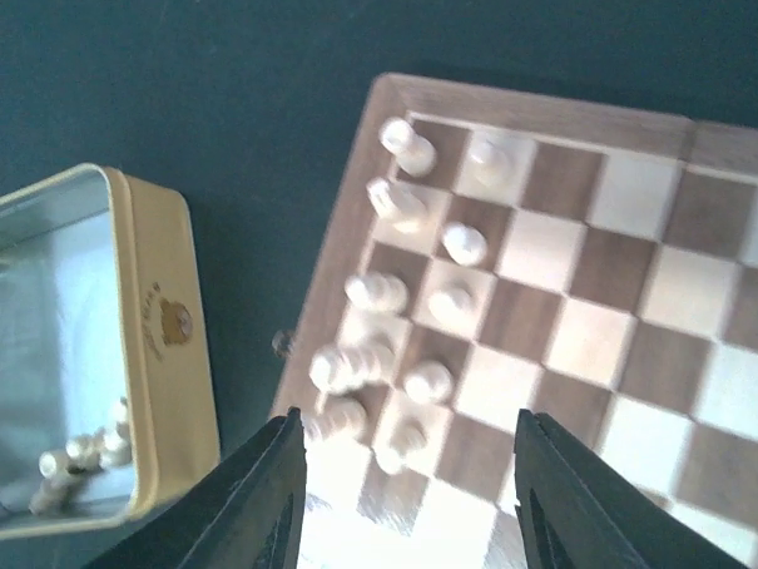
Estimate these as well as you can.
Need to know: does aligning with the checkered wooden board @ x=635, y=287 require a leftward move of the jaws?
no
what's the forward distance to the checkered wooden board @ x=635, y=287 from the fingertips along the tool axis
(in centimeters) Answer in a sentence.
The forward distance from the fingertips along the approach axis to the checkered wooden board @ x=635, y=287 is 10.0 cm.
